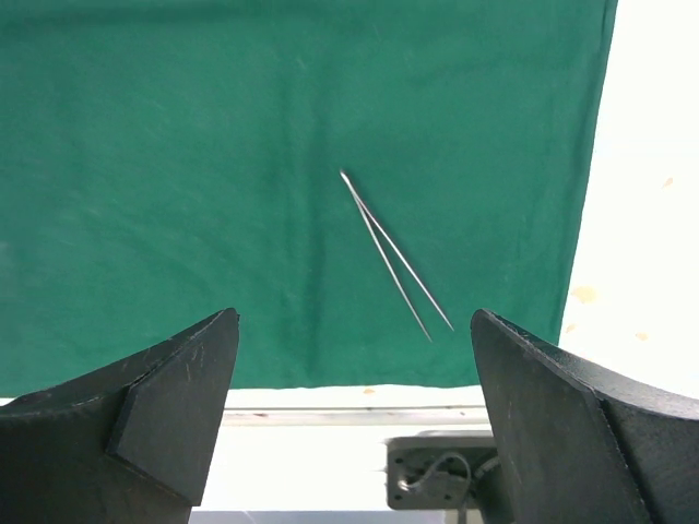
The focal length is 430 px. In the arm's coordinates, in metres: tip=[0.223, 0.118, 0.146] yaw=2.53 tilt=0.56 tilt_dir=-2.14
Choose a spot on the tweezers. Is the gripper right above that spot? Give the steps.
Tweezers: pixel (363, 207)
Spot straight below the gripper: (362, 230)
Error right in the image: about 0.000 m
Error up in the image: about 0.015 m
Image right, in the arm's axes = (cos(yaw), sin(yaw)) = (cos(2.53), sin(2.53)) = (-0.819, 0.574)
Image up, in the arm's axes = (-sin(yaw), cos(yaw)) = (-0.574, -0.819)
Move = error right * image right + error up * image up = 0.000 * (-0.819, 0.574) + 0.015 * (-0.574, -0.819) = (-0.009, -0.012) m
Target = tip + move = (0.223, 0.118) + (-0.009, -0.012) = (0.214, 0.106) m
Distance to move = sqrt((-0.009)^2 + (-0.012)^2) = 0.015 m
Lined up (within 0.02 m)? 0.015 < 0.02, so yes
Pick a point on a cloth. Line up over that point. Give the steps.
Cloth: pixel (180, 133)
Spot straight below the gripper: (362, 230)
Error right in the image: about -0.109 m
Error up in the image: about 0.060 m
Image right, in the arm's axes = (cos(yaw), sin(yaw)) = (cos(2.53), sin(2.53)) = (-0.819, 0.574)
Image up, in the arm's axes = (-sin(yaw), cos(yaw)) = (-0.574, -0.819)
Move = error right * image right + error up * image up = -0.109 * (-0.819, 0.574) + 0.060 * (-0.574, -0.819) = (0.055, -0.112) m
Target = tip + move = (0.223, 0.118) + (0.055, -0.112) = (0.278, 0.006) m
Distance to move = sqrt(0.055^2 + (-0.112)^2) = 0.125 m
Lined up before moving (within 0.02 m)? 0.125 >= 0.02, so no
